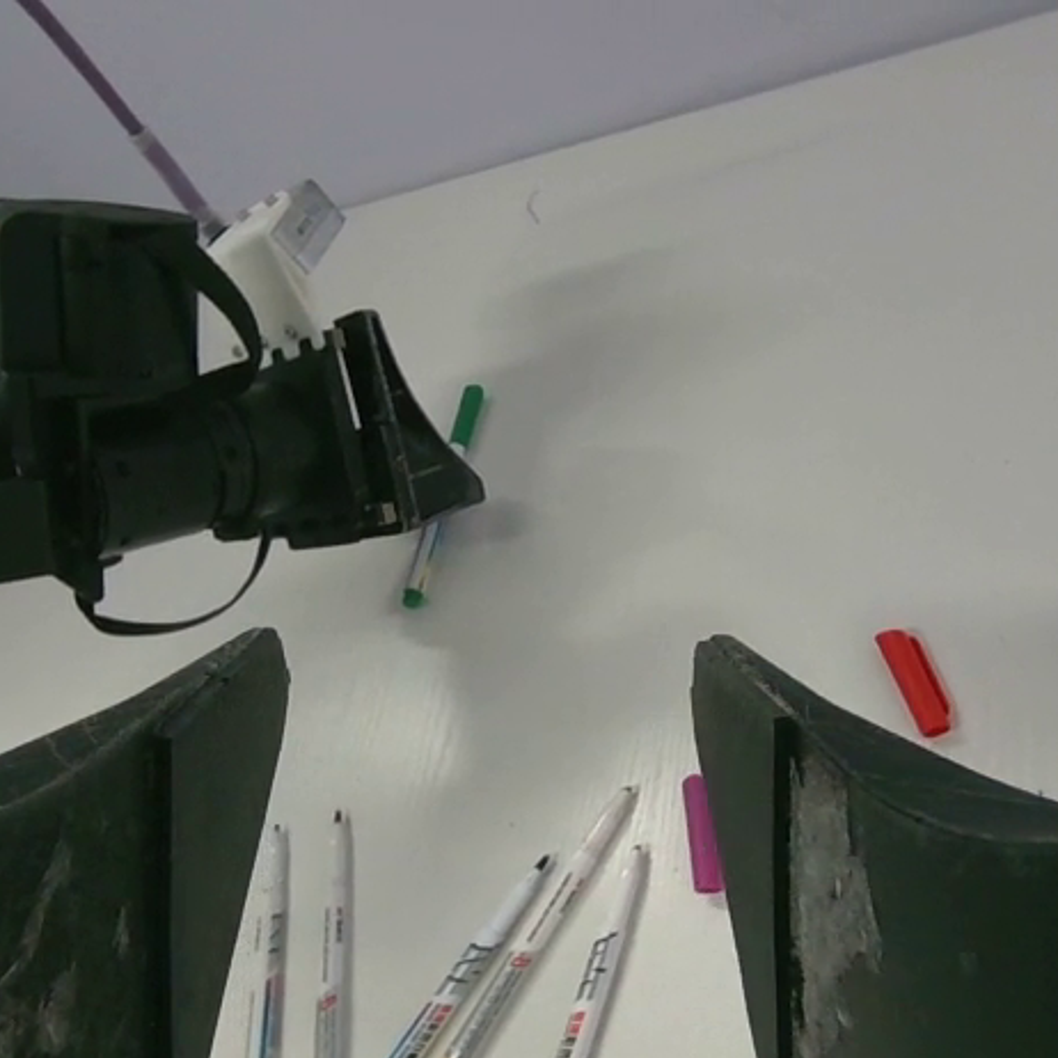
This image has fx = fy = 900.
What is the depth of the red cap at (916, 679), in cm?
32.5
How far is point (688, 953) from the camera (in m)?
0.324
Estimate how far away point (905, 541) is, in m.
0.367
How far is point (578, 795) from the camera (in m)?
0.374
